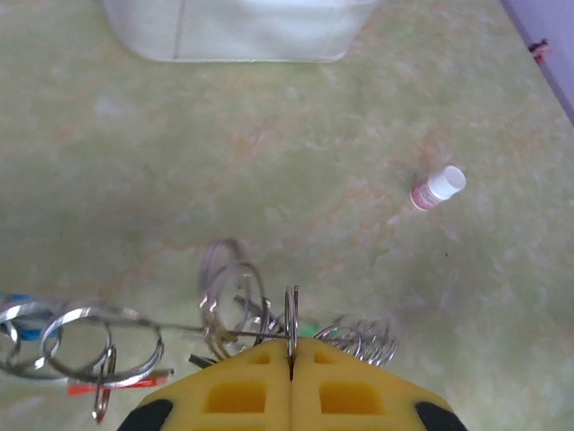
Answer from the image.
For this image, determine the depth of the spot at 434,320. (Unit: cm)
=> Roughly 35.6cm.
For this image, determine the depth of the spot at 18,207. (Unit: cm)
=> Roughly 26.6cm.
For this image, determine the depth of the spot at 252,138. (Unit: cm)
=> Roughly 35.7cm.
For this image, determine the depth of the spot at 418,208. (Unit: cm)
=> Roughly 39.8cm.
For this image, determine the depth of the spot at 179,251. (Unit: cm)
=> Roughly 29.5cm.
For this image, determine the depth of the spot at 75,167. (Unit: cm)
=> Roughly 29.0cm.
